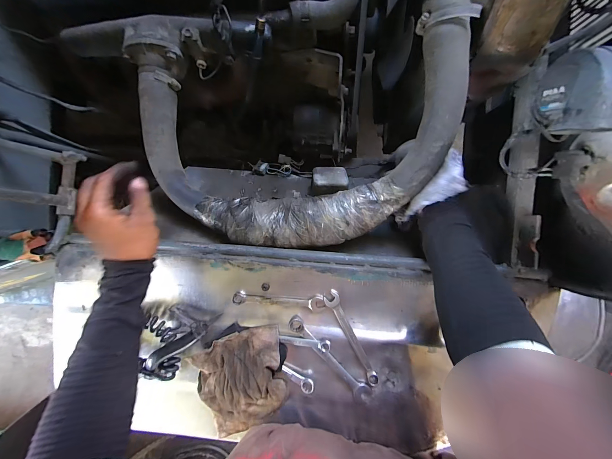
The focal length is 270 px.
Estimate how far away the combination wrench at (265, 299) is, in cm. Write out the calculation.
Edge pixels: (232, 298), (326, 303)
Real span across the view ≈ 15.0 cm
Span in the image = √((326 − 232)² + (303 − 298)²) = 94 px
Depth = focal length × real span / span in the image = 270 × 15.0 / 94 = 43.1 cm
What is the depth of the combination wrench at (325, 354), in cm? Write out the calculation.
Edge pixels: (291, 318), (366, 401)
Real span across the view ≈ 17.5 cm
Span in the image = √((366 − 291)² + (401 − 318)²) = 112 px
Depth = focal length × real span / span in the image = 270 × 17.5 / 112 = 42.2 cm
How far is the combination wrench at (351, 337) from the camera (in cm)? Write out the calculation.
Edge pixels: (328, 292), (375, 386)
Real span across the view ≈ 16.4 cm
Span in the image = √((375 − 328)² + (386 − 292)²) = 105 px
Depth = focal length × real span / span in the image = 270 × 16.4 / 105 = 42.2 cm
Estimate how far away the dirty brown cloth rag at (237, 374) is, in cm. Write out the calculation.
Edge pixels: (197, 389), (286, 356)
Real span across the view ≈ 14.7 cm
Span in the image = √((286 − 197)² + (389 − 356)²) = 95 px
Depth = focal length × real span / span in the image = 270 × 14.7 / 95 = 41.8 cm
